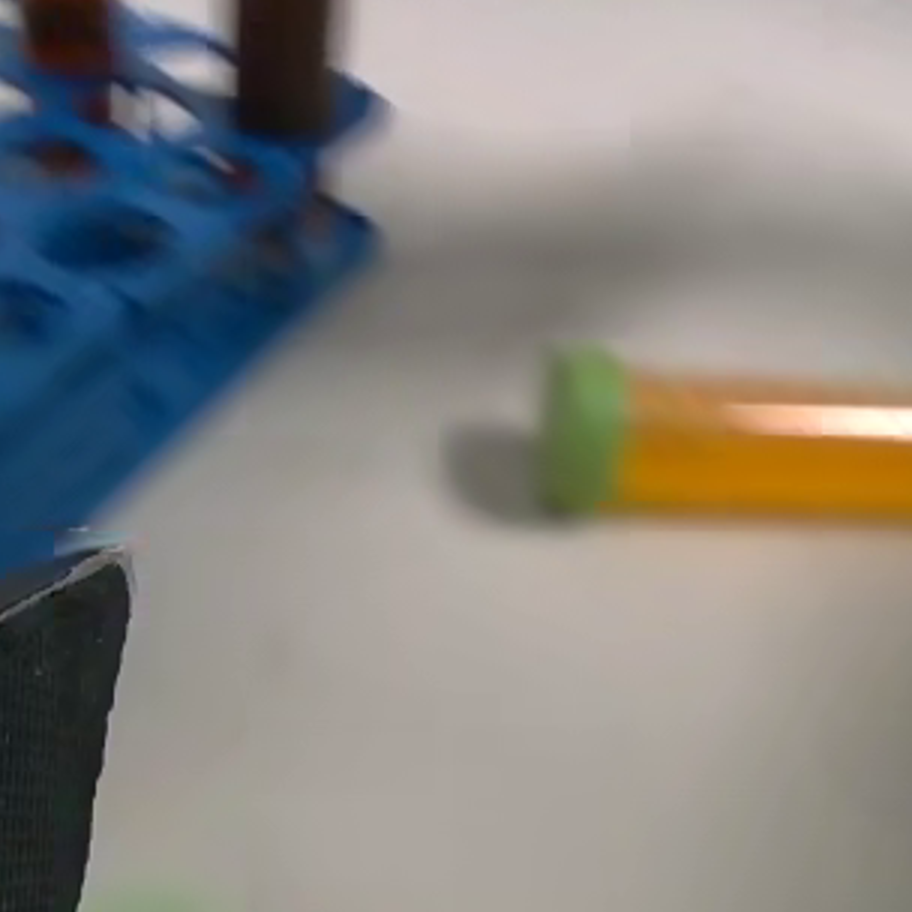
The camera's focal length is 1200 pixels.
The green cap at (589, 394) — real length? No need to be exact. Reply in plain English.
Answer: Around 3 cm long.
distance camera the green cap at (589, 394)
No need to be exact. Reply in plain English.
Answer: Maybe 24 cm.
